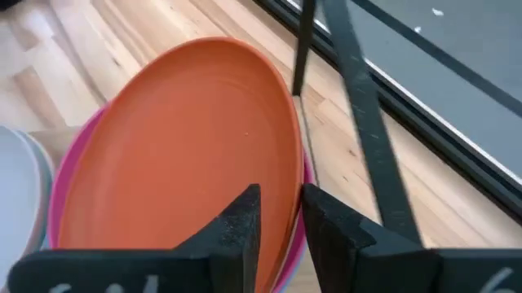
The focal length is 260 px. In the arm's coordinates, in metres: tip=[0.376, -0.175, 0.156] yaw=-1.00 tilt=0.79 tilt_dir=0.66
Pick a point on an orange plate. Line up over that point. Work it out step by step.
Orange plate: at (194, 137)
Going straight down, the gripper lands at: (285, 199)
Offset right in the picture: about -0.060 m
Offset up in the picture: about 0.051 m
Picture right, in the arm's axes = (cos(yaw), sin(yaw)) = (cos(-1.00), sin(-1.00)) = (0.540, -0.841)
Picture up, in the arm's axes = (-sin(yaw), cos(yaw)) = (0.841, 0.540)
Move = offset right * picture right + offset up * picture up = -0.060 * (0.540, -0.841) + 0.051 * (0.841, 0.540) = (0.010, 0.078) m
Target = tip + move = (0.376, -0.175) + (0.010, 0.078) = (0.386, -0.097) m
Length of the move = sqrt(0.010^2 + 0.078^2) = 0.079 m
Lined up to begin with (within 0.02 m)? 0.079 >= 0.02, so no
